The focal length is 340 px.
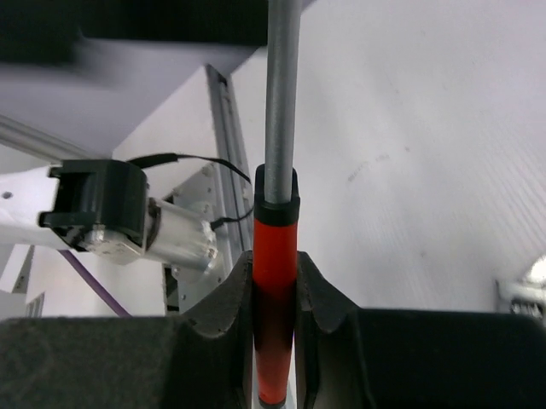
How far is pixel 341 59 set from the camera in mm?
364

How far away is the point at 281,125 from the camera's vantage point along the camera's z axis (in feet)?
0.301

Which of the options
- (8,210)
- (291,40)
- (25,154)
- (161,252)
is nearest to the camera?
(291,40)

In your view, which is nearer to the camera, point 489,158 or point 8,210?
point 489,158

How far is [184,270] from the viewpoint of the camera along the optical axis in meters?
0.390

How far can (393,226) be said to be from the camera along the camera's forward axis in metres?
0.273

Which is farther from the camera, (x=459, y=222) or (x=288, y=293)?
(x=459, y=222)

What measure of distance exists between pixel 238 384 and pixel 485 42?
31.9 centimetres

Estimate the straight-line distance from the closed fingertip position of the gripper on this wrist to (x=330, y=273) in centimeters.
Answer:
15.9

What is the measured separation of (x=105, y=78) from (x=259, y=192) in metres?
0.546

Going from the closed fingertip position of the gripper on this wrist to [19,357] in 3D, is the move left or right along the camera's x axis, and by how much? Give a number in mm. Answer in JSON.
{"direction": "left", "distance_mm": 23}

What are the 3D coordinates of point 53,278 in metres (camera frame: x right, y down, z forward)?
(-0.455, 0.145, 0.675)

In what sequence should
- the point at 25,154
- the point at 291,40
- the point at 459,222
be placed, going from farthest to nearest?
the point at 25,154 > the point at 459,222 > the point at 291,40

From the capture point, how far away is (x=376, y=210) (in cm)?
28.6

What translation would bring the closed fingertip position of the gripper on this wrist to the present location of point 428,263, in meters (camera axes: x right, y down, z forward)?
(0.114, 0.019, 0.099)

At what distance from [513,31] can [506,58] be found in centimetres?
2.4

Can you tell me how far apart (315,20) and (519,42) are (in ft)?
0.769

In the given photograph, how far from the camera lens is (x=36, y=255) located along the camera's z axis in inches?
30.70

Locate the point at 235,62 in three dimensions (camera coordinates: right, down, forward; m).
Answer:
(-0.066, -0.225, 0.520)

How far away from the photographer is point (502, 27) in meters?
0.265

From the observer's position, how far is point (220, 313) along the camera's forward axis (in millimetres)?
81

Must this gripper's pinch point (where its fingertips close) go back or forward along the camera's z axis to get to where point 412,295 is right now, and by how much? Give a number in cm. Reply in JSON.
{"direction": "forward", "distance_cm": 9.9}

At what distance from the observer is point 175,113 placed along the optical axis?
1.798 feet

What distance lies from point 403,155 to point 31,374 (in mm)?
292

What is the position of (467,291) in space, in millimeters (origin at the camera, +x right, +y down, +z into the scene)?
(130, 58, 227)

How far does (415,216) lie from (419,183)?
0.090 feet

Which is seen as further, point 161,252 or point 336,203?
point 161,252
